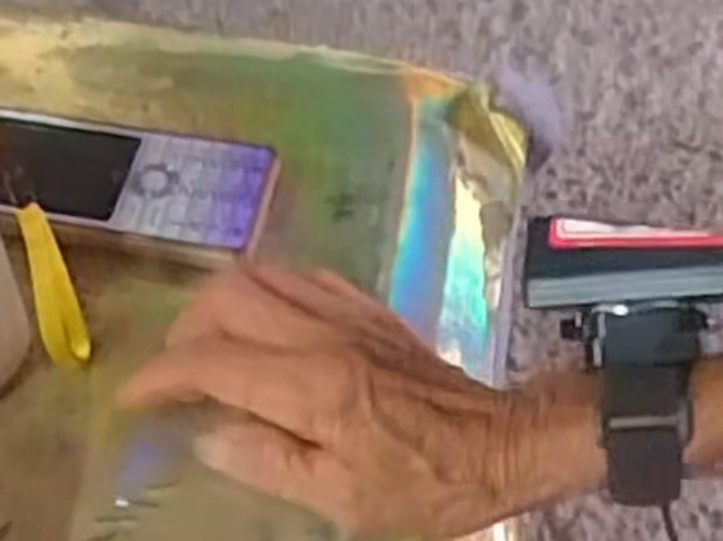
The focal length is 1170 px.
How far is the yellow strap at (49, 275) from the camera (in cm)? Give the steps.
Edges: (23, 207), (75, 368)
Actual size ≈ 5.4 cm
Size in pixels = √((75 − 23)² + (368 − 207)²) = 169 px
Distance = focal length × actual size ÷ size in pixels = 1170 × 5.4 ÷ 169 = 37.4 cm
